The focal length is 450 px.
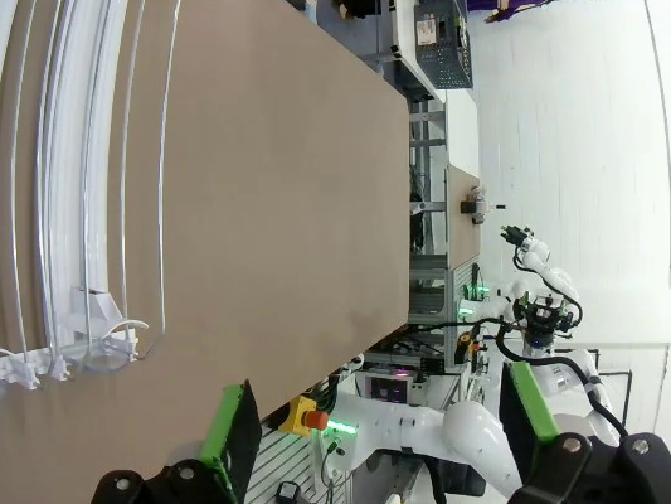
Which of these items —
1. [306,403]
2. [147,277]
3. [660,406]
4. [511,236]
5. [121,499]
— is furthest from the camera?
[660,406]

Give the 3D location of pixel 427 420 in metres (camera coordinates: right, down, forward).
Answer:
(0.200, 0.373, 0.947)

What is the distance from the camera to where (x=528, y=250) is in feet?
7.969

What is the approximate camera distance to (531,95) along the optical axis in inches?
152.09

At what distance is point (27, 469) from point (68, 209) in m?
0.215

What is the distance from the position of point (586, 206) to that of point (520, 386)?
4.242 m

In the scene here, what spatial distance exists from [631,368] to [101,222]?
14.738ft

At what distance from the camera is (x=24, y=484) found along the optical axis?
10.77 inches

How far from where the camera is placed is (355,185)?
86.1 cm

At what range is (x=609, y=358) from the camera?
3.640 metres

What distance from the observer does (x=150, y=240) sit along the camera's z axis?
0.419 meters

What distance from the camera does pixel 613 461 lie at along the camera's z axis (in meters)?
0.092

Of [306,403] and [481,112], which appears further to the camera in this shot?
[481,112]

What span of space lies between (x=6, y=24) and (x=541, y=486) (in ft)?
1.342

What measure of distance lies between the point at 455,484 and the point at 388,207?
270.5cm

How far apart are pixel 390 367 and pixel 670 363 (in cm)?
280.1

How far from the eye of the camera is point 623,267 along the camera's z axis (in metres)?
3.577

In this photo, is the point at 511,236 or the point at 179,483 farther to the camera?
the point at 511,236

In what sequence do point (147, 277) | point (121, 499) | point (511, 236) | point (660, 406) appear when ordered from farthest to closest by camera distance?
point (660, 406) → point (511, 236) → point (147, 277) → point (121, 499)

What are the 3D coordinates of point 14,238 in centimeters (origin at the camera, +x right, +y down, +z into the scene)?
(-24.1, -1.1, 28.3)

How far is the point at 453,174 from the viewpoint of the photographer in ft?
8.171

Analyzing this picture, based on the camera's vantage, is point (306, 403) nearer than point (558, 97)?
Yes

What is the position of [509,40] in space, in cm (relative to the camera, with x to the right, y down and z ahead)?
(167.4, -208.6, 391.9)
